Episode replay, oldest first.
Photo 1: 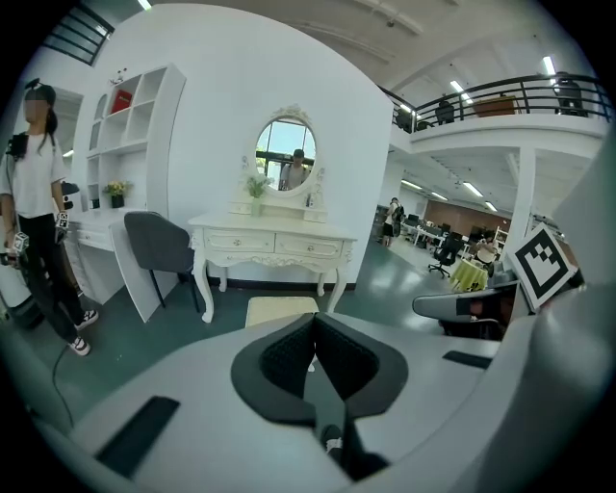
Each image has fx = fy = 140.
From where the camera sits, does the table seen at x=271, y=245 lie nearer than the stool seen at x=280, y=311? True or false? false
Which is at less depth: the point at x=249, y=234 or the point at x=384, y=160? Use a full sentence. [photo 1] Measured from the camera, the closer of the point at x=249, y=234 and the point at x=384, y=160 is the point at x=249, y=234.
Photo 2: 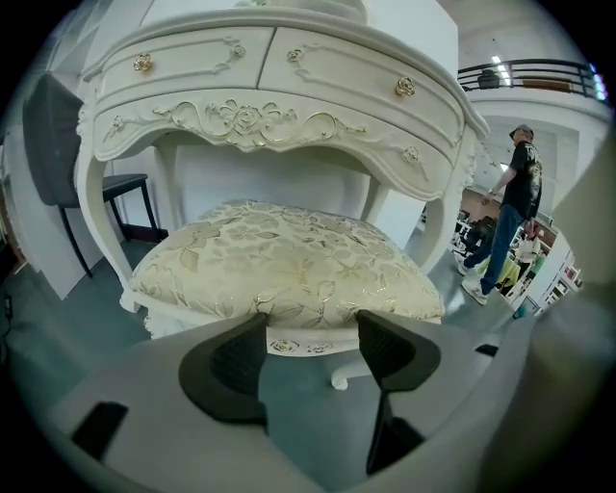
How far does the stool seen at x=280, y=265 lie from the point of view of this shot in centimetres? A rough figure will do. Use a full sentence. Along the camera's viewing axis, the stool seen at x=280, y=265 is 11 centimeters out.
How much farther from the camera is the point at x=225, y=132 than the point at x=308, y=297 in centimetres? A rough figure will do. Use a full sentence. The additional distance from the camera to the point at x=225, y=132, beyond the point at x=308, y=297, is 6 centimeters.
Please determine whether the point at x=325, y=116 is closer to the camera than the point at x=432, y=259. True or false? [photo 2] true
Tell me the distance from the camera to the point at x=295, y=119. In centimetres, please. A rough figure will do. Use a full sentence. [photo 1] Along the camera's viewing axis, the point at x=295, y=119 is 90 centimeters out.
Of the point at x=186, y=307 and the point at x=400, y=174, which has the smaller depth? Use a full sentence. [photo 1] Looking at the point at x=186, y=307 and the point at x=400, y=174, the camera sits closer to the point at x=186, y=307.
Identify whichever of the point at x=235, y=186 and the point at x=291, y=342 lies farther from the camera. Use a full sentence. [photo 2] Between the point at x=291, y=342 and the point at x=235, y=186, the one that lies farther from the camera is the point at x=235, y=186.
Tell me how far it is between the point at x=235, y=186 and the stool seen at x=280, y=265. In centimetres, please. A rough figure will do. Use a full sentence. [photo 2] The vector from the point at x=235, y=186 to the stool seen at x=280, y=265 has a length of 63 centimeters.
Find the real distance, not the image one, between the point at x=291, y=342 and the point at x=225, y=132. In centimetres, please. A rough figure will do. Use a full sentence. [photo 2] The vector from the point at x=291, y=342 to the point at x=225, y=132 has a length of 26 centimeters.
